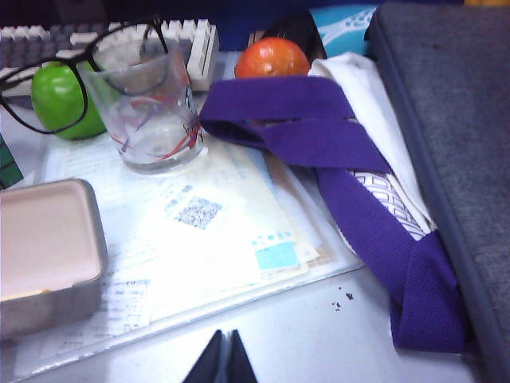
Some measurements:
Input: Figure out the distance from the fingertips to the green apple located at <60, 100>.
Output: 32.2 centimeters, roughly.
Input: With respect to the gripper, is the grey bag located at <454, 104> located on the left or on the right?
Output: My answer: right.
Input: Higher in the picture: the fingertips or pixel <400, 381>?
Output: In the picture, the fingertips appear higher than pixel <400, 381>.
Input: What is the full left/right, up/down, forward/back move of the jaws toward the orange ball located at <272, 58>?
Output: You'd move 1.5 centimeters to the right, 0.7 centimeters up and 30.3 centimeters forward.
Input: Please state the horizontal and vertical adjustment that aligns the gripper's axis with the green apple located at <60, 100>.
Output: To center the green apple located at <60, 100> on the tool axis, the gripper moves 18.1 centimeters to the left and 2.4 centimeters down.
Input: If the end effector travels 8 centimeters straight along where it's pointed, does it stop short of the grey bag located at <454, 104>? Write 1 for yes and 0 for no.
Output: 1
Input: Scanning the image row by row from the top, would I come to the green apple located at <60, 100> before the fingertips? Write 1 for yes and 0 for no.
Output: 1.
